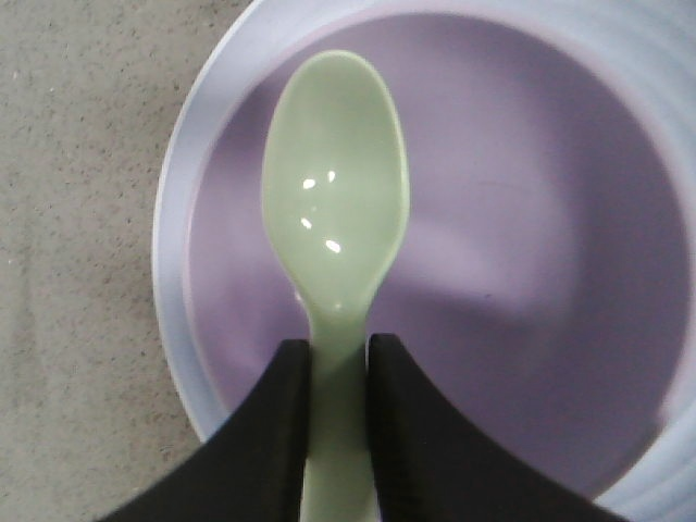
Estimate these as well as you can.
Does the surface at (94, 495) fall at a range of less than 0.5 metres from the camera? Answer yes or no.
Yes.

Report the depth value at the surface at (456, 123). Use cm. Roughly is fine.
18

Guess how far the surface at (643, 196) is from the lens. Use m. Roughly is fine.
0.15

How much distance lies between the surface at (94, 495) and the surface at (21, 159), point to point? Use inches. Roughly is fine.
7

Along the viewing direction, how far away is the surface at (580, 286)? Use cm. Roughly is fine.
16

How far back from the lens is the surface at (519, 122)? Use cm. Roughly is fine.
17

